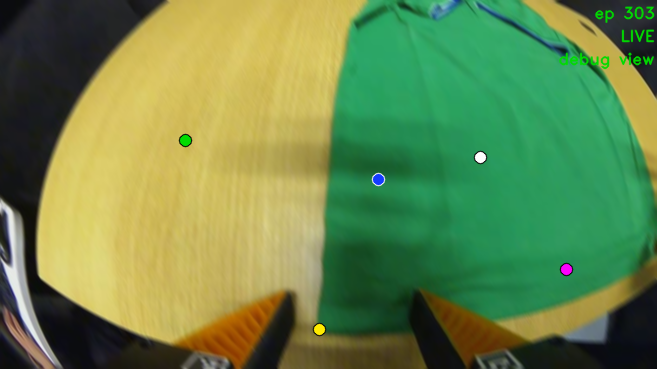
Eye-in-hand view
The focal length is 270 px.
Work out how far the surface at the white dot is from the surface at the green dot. Roughly 22.5 centimetres.
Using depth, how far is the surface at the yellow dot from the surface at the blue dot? Roughly 11.3 centimetres.
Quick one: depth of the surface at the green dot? Roughly 18.7 centimetres.
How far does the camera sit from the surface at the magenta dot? Roughly 12.5 centimetres.
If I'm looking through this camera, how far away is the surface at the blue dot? Roughly 16.5 centimetres.
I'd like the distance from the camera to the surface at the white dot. Roughly 16.5 centimetres.
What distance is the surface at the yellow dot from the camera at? Roughly 13.6 centimetres.
